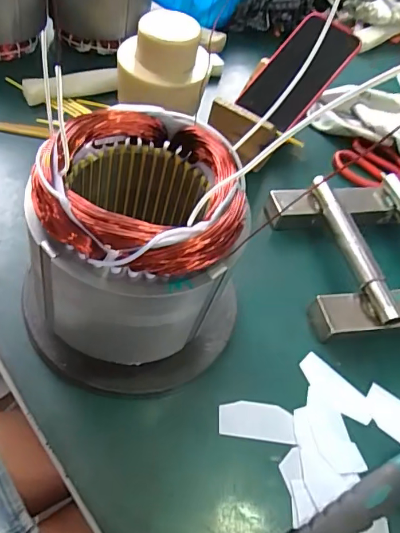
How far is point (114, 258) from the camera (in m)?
0.283
